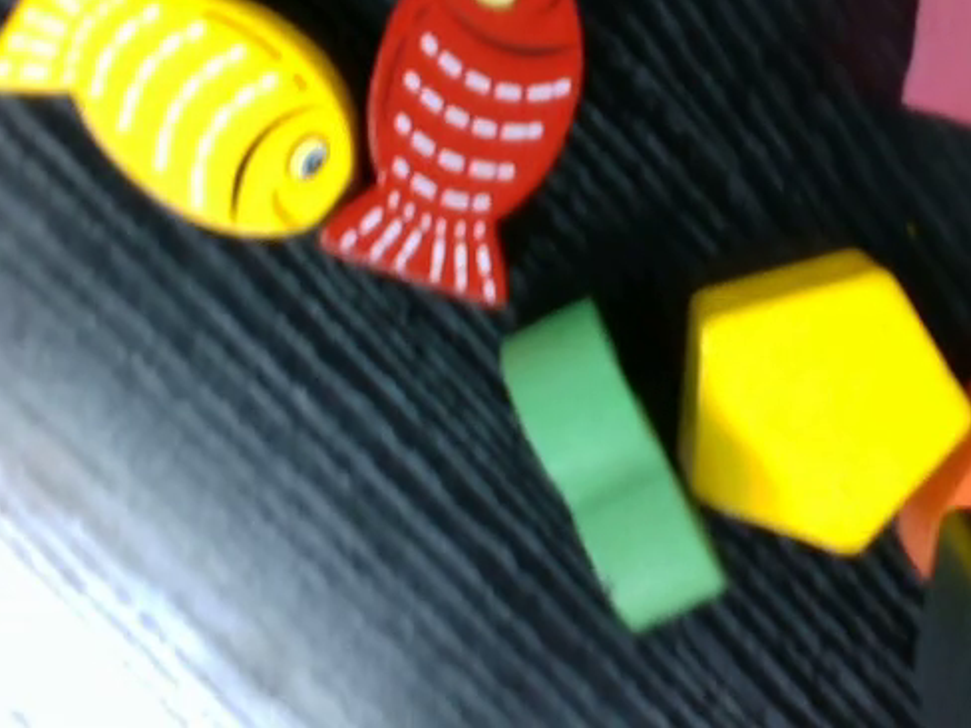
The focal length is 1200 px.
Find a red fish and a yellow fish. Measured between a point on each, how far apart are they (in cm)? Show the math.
Red fish: pixel (458, 122), depth ~ 13.8 cm
Yellow fish: pixel (174, 94), depth ~ 13.5 cm
Gap across the image ~ 3.2 cm
Depth gap = 13.8 - 13.5 = 0.3 cm
Total distance = sqrt(gap across the image**2 + depth gap**2) = sqrt(3.2**2 + 0.3**2) = 3.2 cm
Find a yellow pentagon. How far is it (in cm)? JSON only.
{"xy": [810, 400], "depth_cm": 14.3}
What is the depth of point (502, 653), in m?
0.168
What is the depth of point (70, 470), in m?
0.158
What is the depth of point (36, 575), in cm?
16.1
